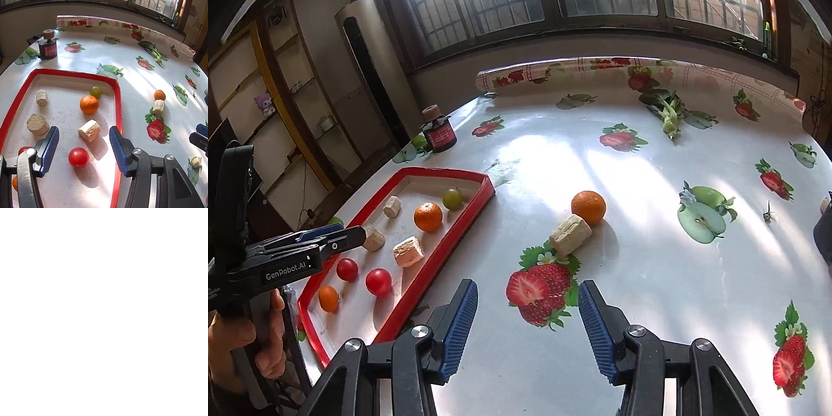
**Which is the more distant of point <160, 170> and the red-rimmed tray @ <118, 106>?**
red-rimmed tray @ <118, 106>

**Of the green fruit @ <95, 91> and point <43, 42>, which has the smaller depth?**
green fruit @ <95, 91>

**Based on this photo, what's the distance between the green fruit @ <95, 91> and the red-rimmed tray @ <118, 106>? Measure in mm. Roughly is fine. Just the number.**
58

**Work out how far point <102, 123> is from the camera's viewpoint. Measure in mm. Roughly is fine. Just the number.**
224

**At what distance from the camera does point <62, 87> appear? Measure in mm. Roughly is fine. Just the number.**
255

**How far is point <0, 104> from me, looking through this camera? Measure in mm. Roughly is fine. Just the number.**
188

**I'd like to know how much farther point <139, 101> is than point <55, 110> from where the camera is. Measure in mm. Roughly is fine. Just the number.**
64

**I need the actual distance from point <102, 123> to point <62, 87>, not the on-screen one. Measure in mm. Roughly is fine. Just the number.**
123

